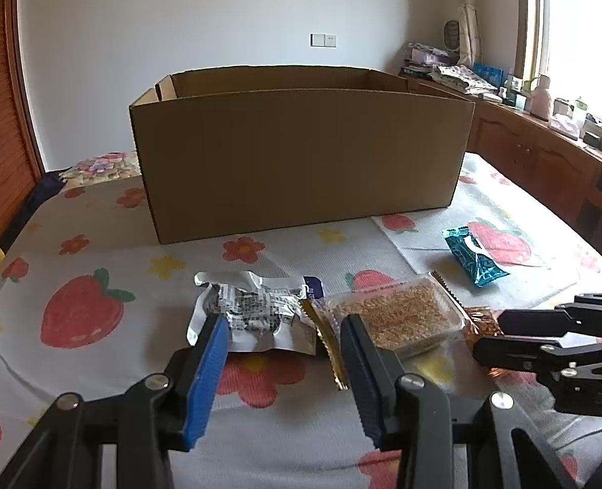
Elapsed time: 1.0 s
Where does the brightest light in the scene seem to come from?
A window on the right
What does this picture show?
Black gripper fingers reach over a table with a strawberry-patterned cloth, where several wrapped snacks lie in front of an open brown cardboard box.
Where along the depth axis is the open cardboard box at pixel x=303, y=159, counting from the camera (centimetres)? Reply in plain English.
The camera is separated from the open cardboard box at pixel x=303, y=159 by 23.9 cm.
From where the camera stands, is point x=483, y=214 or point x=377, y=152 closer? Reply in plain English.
Looking at point x=483, y=214 and point x=377, y=152, what sits nearer the lens is point x=377, y=152.
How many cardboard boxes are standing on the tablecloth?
One
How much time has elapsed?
The elapsed time is 1.0 s.
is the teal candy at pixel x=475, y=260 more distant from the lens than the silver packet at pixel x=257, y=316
yes
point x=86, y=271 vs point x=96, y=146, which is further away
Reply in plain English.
For point x=86, y=271 versus point x=96, y=146, the deeper object is point x=96, y=146.
